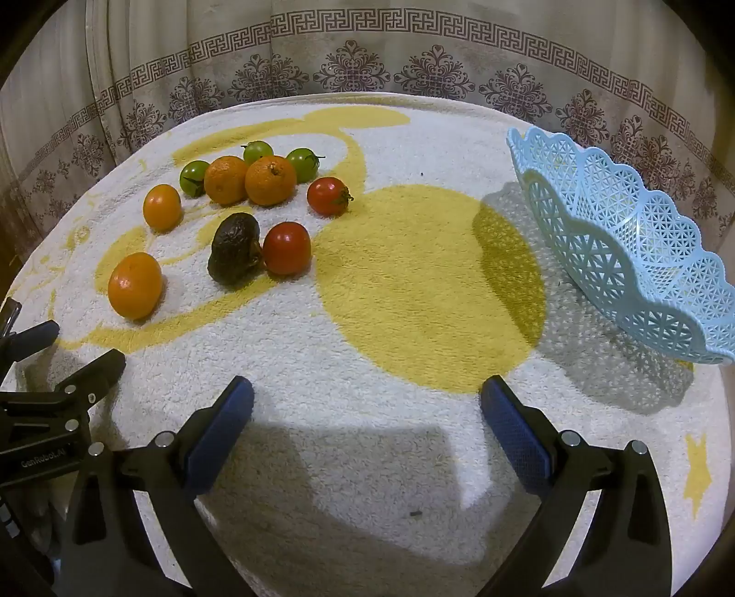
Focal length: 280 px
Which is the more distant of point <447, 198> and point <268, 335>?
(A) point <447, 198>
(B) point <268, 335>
A
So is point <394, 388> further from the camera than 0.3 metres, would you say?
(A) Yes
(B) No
B
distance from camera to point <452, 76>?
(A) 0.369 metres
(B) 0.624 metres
A
